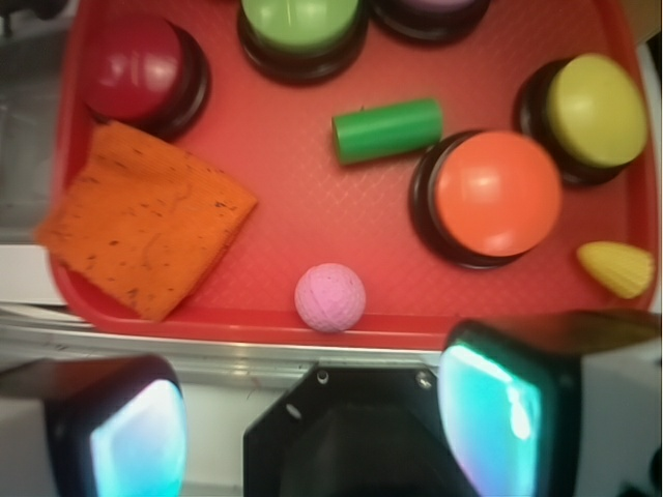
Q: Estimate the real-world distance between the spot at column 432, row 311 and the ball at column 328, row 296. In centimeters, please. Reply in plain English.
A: The actual distance between the spot at column 432, row 311 and the ball at column 328, row 296 is close to 7.7cm.
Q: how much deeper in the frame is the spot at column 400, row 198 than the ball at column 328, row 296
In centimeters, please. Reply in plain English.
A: Along the optical axis, the spot at column 400, row 198 lies beyond the ball at column 328, row 296 by 3.6cm.
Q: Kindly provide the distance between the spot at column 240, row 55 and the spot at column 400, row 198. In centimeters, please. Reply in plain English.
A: The real-world distance between the spot at column 240, row 55 and the spot at column 400, row 198 is approximately 14.1cm.
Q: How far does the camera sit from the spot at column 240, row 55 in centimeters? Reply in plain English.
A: The depth of the spot at column 240, row 55 is 22.0cm.
